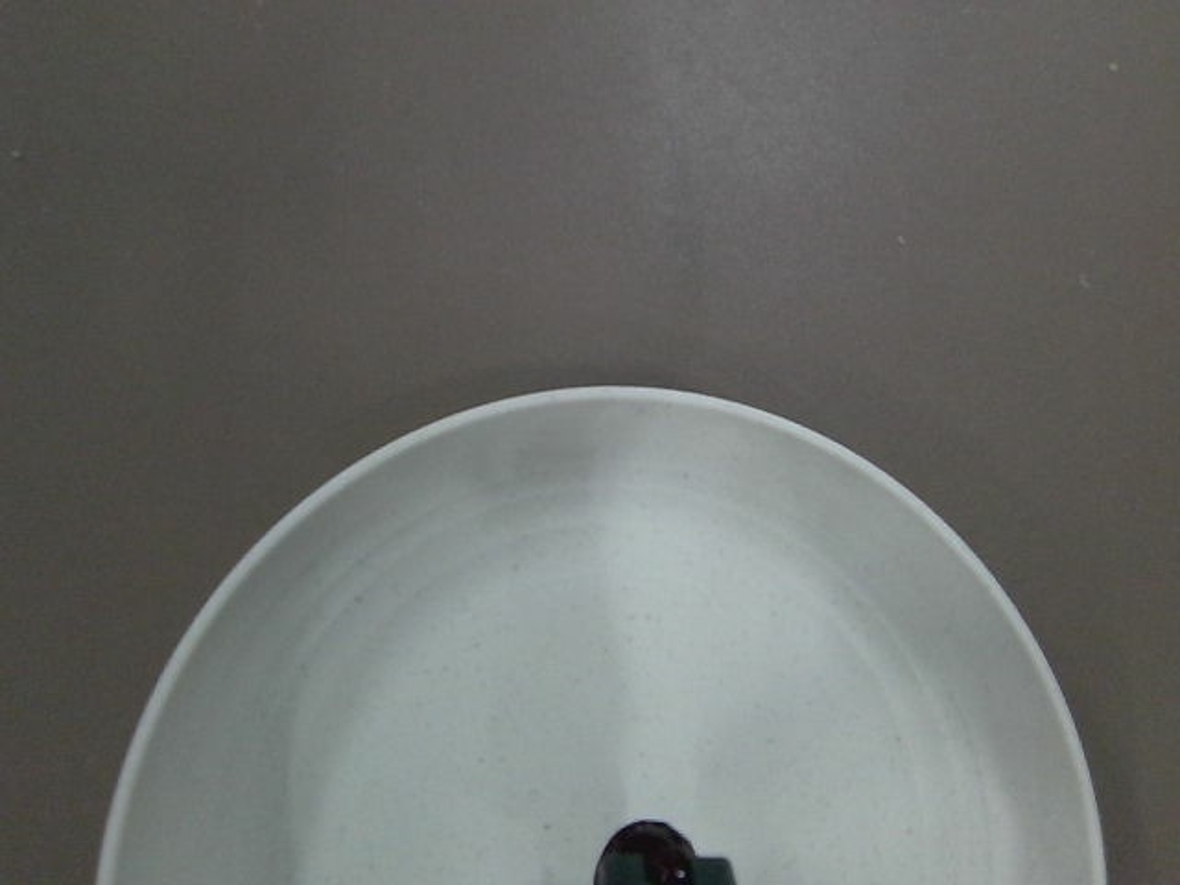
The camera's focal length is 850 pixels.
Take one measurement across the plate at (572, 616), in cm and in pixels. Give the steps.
Real size ≈ 17.1 cm
Edges: (187, 636), (1029, 636)
Apparent size = 1029 - 187 = 842 px
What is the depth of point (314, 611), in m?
0.178
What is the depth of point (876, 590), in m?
0.194
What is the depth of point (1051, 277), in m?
0.230
